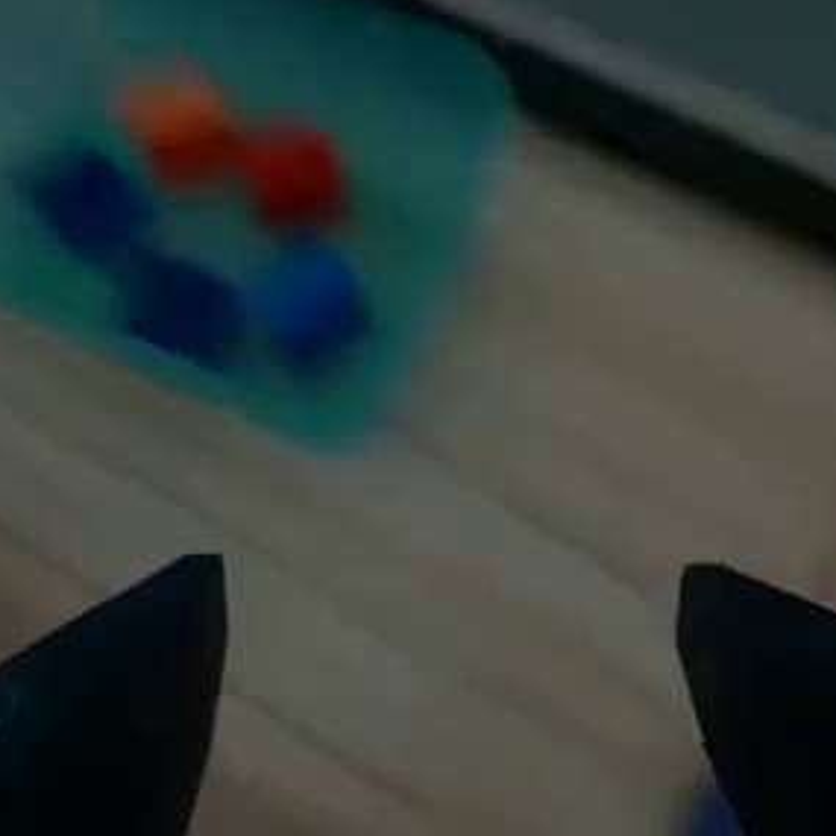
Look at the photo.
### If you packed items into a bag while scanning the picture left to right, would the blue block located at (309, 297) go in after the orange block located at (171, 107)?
yes

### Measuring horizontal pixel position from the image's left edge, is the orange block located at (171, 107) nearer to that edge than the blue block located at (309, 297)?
yes

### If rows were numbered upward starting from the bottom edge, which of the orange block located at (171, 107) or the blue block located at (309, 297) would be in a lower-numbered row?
the blue block

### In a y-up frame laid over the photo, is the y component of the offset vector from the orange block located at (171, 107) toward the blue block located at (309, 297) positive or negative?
negative

